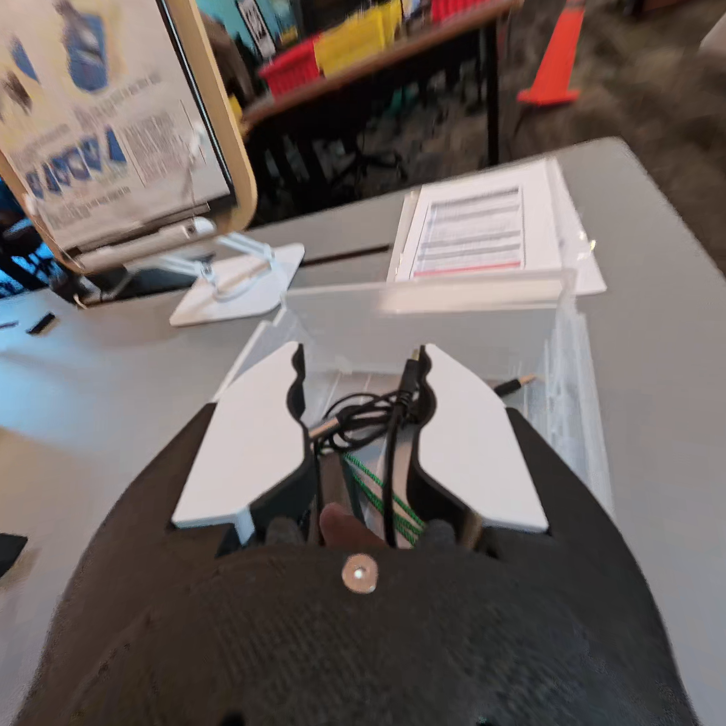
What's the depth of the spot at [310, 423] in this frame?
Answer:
Estimated at 28.8 centimetres.
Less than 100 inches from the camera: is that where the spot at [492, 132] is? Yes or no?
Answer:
yes
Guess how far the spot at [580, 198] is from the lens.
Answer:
36.1 centimetres, roughly.
